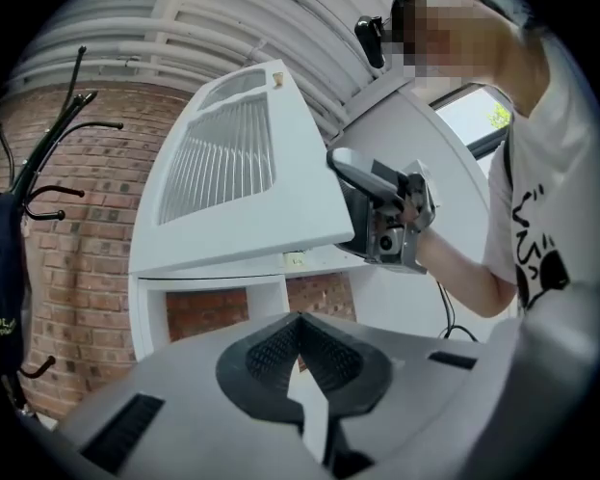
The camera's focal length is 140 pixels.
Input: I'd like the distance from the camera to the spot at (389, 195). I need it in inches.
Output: 5.5
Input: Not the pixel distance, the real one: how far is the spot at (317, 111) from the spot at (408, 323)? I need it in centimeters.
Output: 205.6
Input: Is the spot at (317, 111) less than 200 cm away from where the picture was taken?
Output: yes
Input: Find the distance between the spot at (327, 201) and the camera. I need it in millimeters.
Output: 118
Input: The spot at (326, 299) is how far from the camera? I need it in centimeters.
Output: 83.4
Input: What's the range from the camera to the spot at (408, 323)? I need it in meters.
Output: 0.850
